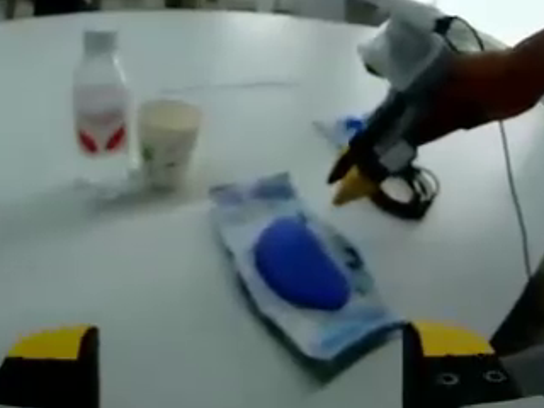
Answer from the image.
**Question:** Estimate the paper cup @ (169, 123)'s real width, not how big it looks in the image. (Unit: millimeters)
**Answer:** 56

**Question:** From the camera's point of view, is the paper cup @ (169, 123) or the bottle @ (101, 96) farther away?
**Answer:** paper cup

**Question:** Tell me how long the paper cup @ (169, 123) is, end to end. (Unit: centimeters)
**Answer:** 9.8

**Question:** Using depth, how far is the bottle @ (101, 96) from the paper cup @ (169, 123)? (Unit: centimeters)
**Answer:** 7.9

